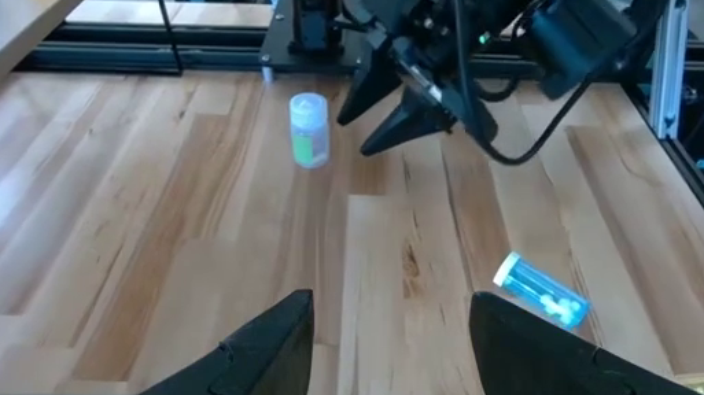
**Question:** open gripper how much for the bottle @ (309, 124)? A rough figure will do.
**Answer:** The bottle @ (309, 124): about 3 cm.

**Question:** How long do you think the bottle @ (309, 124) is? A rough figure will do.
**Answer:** I make the bottle @ (309, 124) about 6 cm.

